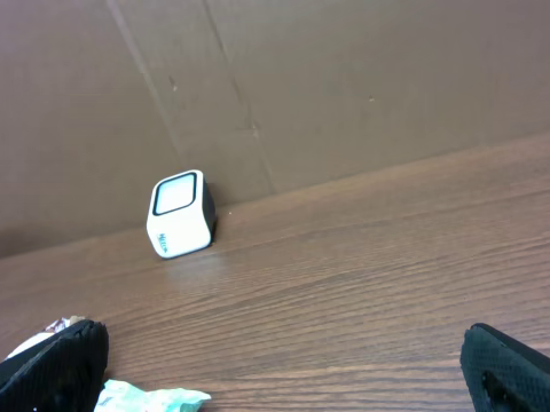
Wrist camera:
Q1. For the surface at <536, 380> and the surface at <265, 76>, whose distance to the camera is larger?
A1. the surface at <265, 76>

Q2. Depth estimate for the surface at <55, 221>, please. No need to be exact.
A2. approx. 79cm

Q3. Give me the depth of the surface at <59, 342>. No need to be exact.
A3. approx. 8cm

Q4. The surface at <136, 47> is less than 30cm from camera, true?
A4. nope

